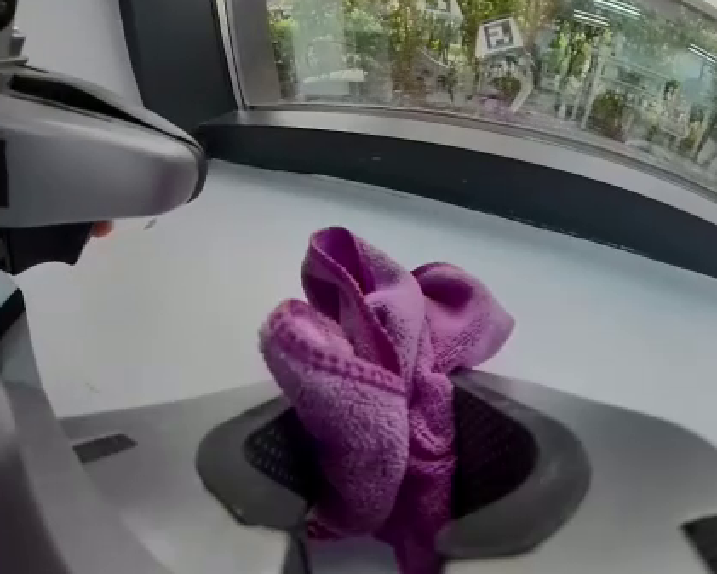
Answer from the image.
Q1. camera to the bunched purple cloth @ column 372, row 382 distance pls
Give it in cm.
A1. 7.6 cm

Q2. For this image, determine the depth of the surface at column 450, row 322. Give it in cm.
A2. 10.4 cm

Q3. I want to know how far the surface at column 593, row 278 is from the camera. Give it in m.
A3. 0.133 m

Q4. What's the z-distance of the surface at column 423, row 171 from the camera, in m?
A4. 0.196 m

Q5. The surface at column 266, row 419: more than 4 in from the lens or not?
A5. No

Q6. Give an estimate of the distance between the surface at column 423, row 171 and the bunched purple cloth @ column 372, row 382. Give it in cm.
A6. 18.0 cm

